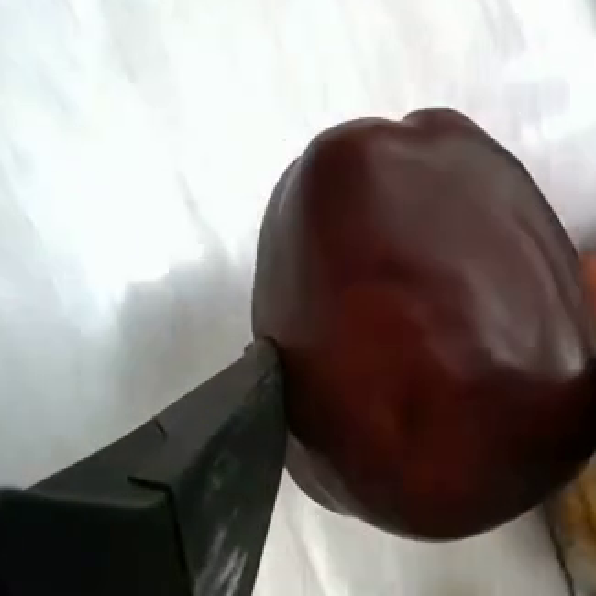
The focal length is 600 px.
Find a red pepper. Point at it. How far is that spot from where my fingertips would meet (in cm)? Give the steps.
Where the fingertips would meet: pixel (438, 370), depth ≈ 10.9 cm
Red pepper: pixel (420, 309), depth ≈ 8.5 cm
Forward = object depth - fingertip depth = 8.5 - 10.9 = -2.4 cm
Right of the fingertips ≈ -0.5 cm
Down from the fingertips ≈ -1.3 cm
Straight-line distance = √(forward² + right² + down²) = √((-2.4)² + (-0.5)² + (-1.3)²) = 2.8 cm
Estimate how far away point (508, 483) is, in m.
0.087
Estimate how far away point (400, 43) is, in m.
0.244
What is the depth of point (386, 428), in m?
0.087
